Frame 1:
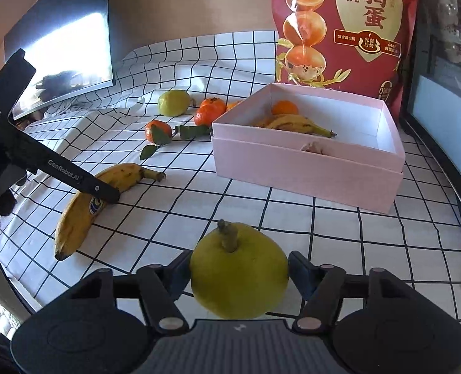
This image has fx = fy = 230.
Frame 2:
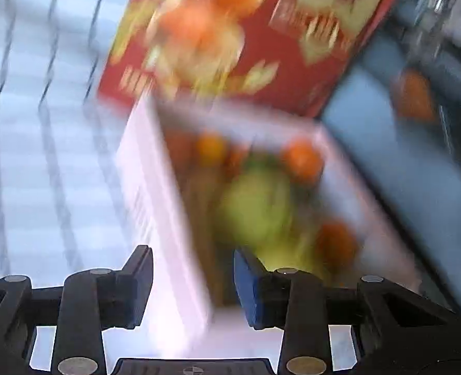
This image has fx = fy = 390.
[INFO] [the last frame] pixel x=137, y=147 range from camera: 11.1 inches
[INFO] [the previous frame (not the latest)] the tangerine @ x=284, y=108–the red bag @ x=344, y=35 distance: 6.7 inches
